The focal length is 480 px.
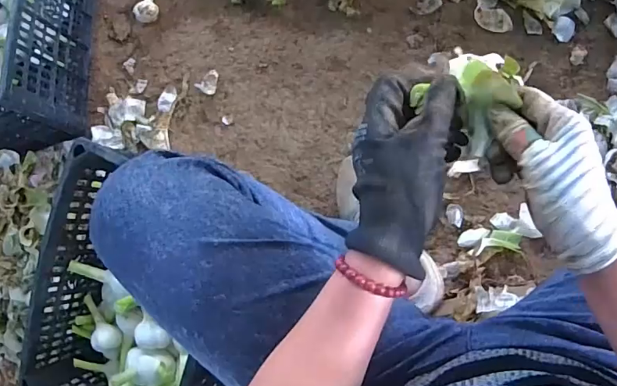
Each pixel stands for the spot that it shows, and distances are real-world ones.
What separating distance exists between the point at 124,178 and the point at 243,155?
430mm

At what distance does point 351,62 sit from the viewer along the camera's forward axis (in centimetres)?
77.3

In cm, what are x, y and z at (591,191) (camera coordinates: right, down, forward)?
(18.6, -0.2, 27.8)

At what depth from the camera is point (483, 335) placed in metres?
0.43

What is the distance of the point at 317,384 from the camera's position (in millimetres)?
331

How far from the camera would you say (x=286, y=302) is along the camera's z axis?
0.41m

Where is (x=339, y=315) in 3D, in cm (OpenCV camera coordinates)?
(2.1, 8.8, 33.8)

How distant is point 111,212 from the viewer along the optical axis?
40.4 cm

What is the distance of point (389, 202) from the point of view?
1.072 feet

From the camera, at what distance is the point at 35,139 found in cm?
82.4

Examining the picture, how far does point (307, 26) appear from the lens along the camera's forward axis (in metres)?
0.80

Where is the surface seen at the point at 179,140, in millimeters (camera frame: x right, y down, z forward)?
(-242, -98, 872)

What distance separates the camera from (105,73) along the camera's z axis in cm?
90.8
